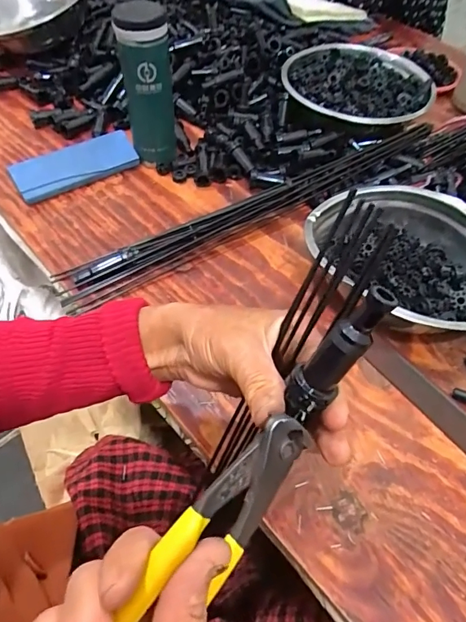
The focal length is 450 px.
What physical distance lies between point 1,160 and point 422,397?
2.064ft

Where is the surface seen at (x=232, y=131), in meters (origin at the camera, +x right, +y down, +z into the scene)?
(0.000, -0.264, 0.660)

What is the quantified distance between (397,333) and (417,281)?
0.217 ft

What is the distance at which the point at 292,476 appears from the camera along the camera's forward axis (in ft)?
1.258

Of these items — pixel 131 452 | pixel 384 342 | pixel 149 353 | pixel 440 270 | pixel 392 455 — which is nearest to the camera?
pixel 149 353

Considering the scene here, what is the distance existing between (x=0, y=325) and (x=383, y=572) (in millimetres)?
344

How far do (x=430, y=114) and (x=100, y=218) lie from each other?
563 millimetres

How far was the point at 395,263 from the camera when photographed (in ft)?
1.598

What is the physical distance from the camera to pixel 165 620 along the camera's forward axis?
0.182 m

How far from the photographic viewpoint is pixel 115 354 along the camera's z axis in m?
0.308

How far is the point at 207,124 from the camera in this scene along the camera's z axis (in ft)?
2.276

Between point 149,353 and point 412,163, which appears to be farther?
point 412,163

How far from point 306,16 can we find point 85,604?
0.972 meters

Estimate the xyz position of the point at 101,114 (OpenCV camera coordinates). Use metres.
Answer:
(-0.207, -0.309, 0.705)

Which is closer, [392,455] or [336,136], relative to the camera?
[392,455]

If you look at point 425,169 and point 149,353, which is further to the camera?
point 425,169

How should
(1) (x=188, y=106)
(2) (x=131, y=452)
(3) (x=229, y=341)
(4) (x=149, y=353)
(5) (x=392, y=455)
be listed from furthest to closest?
(1) (x=188, y=106) → (2) (x=131, y=452) → (5) (x=392, y=455) → (4) (x=149, y=353) → (3) (x=229, y=341)

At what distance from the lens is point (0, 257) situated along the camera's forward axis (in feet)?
2.975

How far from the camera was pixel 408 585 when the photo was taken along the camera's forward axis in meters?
0.336

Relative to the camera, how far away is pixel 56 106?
705 mm

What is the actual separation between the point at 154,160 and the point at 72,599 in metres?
0.552

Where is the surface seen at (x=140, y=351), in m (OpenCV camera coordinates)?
(-0.063, 0.028, 0.307)

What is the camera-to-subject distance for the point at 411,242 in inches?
20.39
